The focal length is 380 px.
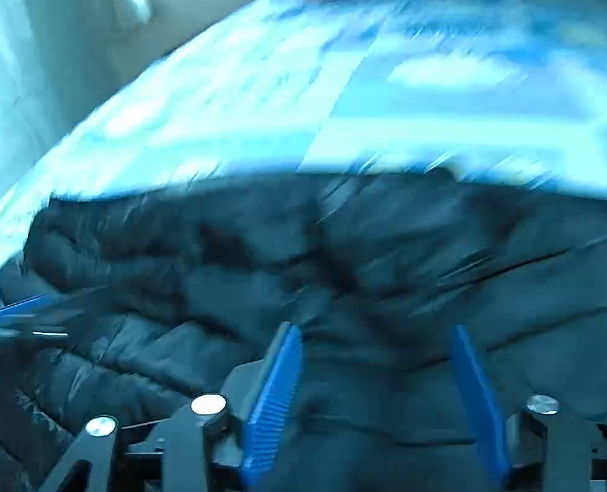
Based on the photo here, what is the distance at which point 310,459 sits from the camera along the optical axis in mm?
126

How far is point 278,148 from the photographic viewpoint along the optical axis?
325mm

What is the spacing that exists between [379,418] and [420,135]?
223 mm

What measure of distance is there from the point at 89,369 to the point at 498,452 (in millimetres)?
207

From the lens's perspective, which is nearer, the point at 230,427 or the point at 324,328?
the point at 230,427

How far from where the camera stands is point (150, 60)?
1887 mm

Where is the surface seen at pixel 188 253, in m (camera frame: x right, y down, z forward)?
(-0.069, 0.005, 0.220)

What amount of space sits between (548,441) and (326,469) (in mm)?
89

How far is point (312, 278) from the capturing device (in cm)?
18.4

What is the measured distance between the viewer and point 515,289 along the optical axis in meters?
0.141

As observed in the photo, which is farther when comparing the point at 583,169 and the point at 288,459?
the point at 583,169

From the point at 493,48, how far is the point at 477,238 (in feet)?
1.230

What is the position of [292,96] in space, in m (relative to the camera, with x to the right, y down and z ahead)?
(-0.017, -0.167, 0.406)

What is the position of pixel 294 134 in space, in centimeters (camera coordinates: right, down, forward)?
(-1.0, -10.2, 33.8)

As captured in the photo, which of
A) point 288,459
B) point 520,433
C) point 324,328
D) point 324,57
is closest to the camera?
point 520,433

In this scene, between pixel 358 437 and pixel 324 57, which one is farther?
pixel 324 57

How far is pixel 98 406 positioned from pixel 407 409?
0.510 feet

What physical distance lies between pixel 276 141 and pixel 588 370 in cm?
30.0

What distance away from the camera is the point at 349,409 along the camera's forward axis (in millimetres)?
138

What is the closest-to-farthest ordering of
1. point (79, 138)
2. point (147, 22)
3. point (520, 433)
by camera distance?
point (520, 433)
point (79, 138)
point (147, 22)

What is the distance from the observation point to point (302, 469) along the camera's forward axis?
0.123 metres

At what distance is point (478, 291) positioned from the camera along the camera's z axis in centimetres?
14.9

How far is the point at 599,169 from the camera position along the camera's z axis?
0.201 metres
